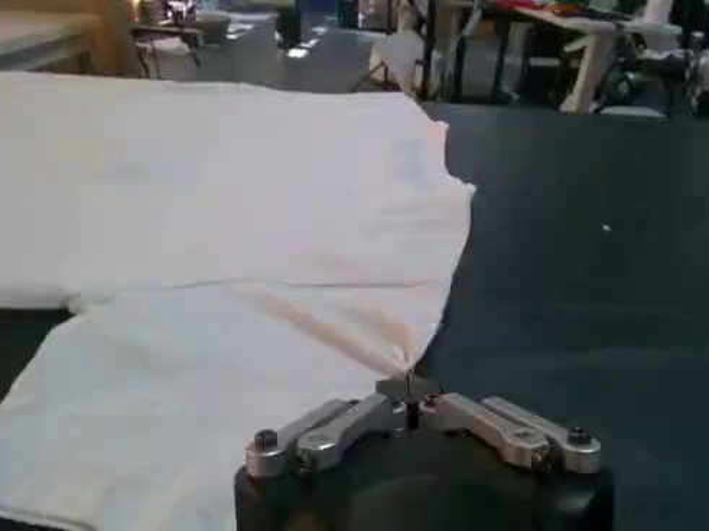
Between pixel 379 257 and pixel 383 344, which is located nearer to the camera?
pixel 383 344

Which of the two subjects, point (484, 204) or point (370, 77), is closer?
point (484, 204)

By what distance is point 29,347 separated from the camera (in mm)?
250

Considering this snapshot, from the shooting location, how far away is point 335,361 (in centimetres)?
24.1

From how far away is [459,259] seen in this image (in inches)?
12.71

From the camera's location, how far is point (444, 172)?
437 millimetres

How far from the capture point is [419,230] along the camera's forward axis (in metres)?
0.353

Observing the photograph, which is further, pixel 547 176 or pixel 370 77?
pixel 370 77

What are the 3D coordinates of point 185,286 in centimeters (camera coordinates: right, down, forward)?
(-9.8, 1.2, 28.5)

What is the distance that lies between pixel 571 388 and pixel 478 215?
17.7cm

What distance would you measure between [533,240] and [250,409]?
23.5 cm

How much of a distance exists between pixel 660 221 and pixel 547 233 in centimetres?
10.5

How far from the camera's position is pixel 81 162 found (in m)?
0.441

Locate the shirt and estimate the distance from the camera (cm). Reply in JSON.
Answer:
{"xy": [210, 188], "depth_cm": 39.9}

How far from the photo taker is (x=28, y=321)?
0.268 metres

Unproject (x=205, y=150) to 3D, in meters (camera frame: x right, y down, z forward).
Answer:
(-0.141, -0.109, 0.467)

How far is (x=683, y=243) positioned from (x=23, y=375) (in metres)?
0.422

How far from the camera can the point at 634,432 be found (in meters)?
0.205
